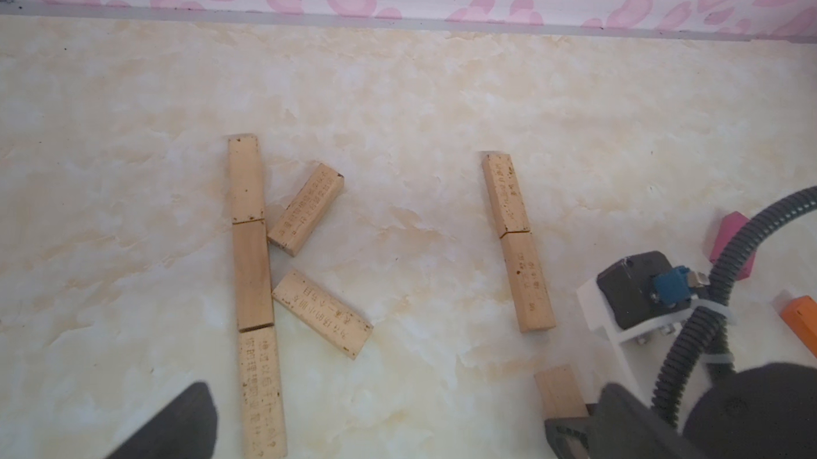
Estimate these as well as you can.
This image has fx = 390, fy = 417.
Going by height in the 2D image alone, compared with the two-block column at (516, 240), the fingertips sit lower.
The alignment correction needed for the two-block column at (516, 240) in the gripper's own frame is 9.6 cm right and 10.6 cm down.
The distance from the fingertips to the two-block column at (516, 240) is 25.9 cm.
